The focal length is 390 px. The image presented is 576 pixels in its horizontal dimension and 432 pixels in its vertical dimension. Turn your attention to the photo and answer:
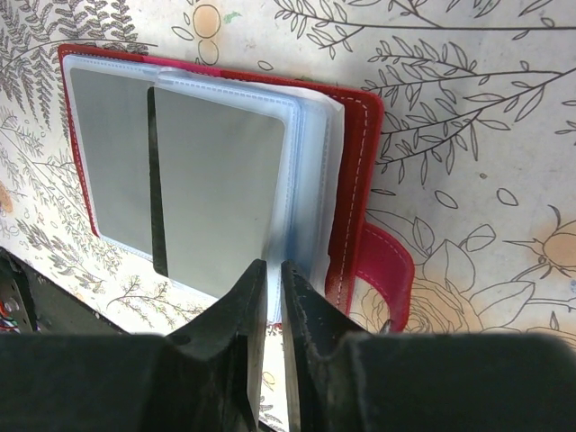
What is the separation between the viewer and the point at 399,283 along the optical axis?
0.421 ft

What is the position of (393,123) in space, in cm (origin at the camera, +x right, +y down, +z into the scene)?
(3.1, -2.7, 11.5)

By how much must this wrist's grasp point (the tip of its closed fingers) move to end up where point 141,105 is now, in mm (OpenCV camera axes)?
(-53, -64, 4)

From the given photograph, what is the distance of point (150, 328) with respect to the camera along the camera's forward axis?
0.245m

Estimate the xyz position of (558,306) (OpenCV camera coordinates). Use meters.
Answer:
(0.075, 0.025, 0.109)

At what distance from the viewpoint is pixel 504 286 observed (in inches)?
4.54

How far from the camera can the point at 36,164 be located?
24.5cm

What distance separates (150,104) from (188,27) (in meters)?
0.032

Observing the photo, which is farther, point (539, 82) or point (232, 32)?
point (232, 32)

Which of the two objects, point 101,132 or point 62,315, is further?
point 62,315

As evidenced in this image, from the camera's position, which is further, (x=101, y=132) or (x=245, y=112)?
(x=101, y=132)

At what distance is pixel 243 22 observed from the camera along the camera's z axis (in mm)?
128

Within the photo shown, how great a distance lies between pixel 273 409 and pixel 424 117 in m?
0.166

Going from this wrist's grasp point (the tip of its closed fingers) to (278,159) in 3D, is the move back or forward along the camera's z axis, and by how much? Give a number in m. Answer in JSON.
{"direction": "back", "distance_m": 0.021}

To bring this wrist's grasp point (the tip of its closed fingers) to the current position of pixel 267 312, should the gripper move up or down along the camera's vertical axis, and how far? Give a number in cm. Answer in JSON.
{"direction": "down", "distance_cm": 2.1}

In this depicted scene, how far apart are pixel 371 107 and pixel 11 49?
21.2 cm

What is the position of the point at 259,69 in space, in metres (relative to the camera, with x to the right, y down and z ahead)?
(-0.010, -0.050, 0.132)

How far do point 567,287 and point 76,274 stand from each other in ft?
0.928

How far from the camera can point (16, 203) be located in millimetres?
287

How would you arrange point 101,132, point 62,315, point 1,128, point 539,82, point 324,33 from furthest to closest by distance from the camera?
1. point 62,315
2. point 1,128
3. point 101,132
4. point 324,33
5. point 539,82

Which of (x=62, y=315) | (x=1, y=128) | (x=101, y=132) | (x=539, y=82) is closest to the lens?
(x=539, y=82)

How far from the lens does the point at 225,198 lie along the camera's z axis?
0.147 metres

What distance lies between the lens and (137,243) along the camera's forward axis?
0.191 meters

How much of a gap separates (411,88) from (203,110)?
2.73 inches

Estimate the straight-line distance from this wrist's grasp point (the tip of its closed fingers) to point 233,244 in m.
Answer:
0.019

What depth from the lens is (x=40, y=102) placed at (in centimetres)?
21.4

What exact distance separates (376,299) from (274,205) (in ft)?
0.164
